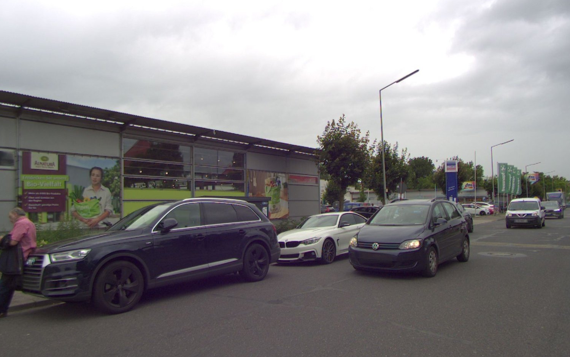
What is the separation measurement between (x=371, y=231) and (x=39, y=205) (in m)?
11.5

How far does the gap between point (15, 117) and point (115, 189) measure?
422 centimetres

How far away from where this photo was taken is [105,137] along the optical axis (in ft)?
48.7

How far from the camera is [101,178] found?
47.7ft

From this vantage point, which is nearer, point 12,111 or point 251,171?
point 12,111

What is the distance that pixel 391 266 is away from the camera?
7908 millimetres

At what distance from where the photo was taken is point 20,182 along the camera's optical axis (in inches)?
483

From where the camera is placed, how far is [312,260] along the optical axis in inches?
412

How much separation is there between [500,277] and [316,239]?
13.6 feet

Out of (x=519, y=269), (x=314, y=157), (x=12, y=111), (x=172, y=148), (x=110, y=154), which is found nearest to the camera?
(x=519, y=269)

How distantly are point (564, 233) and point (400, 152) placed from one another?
595 inches

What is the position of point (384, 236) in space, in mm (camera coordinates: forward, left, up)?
(8073, -2095, -1191)

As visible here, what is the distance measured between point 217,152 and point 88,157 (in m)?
10.1

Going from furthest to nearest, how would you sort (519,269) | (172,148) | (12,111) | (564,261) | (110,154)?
(172,148), (110,154), (12,111), (564,261), (519,269)

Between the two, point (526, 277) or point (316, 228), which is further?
point (316, 228)

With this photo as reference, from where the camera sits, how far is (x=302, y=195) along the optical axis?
25484 mm

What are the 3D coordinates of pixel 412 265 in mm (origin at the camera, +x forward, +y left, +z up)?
(7833, -2614, -1721)

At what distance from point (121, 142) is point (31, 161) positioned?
3675mm

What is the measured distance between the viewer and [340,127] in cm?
2192

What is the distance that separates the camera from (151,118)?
49.3 feet

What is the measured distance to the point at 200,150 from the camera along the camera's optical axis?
73.2 ft

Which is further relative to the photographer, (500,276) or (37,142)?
(37,142)

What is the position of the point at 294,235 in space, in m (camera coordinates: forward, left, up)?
(10.11, -0.26, -1.48)
